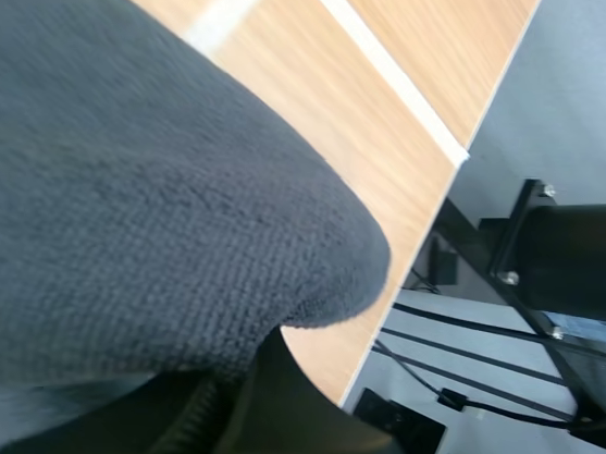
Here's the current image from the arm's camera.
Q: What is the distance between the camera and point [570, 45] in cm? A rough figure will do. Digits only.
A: 61
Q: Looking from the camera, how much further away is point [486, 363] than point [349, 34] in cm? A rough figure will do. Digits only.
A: 42
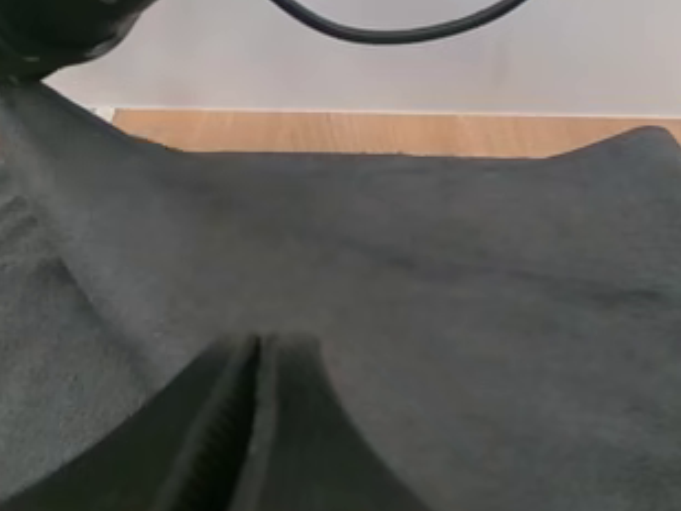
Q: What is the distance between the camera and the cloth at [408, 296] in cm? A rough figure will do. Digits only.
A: 35
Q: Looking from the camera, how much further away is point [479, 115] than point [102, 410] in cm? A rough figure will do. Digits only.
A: 18
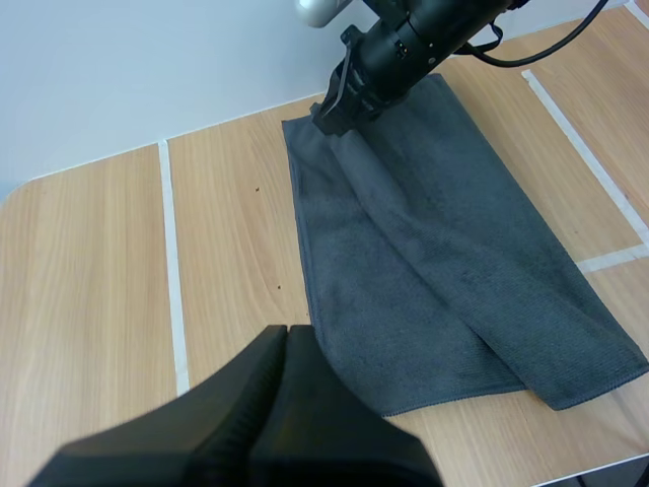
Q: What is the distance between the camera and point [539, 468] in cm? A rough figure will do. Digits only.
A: 29
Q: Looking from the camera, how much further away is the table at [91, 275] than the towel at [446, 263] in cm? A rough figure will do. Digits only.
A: 8
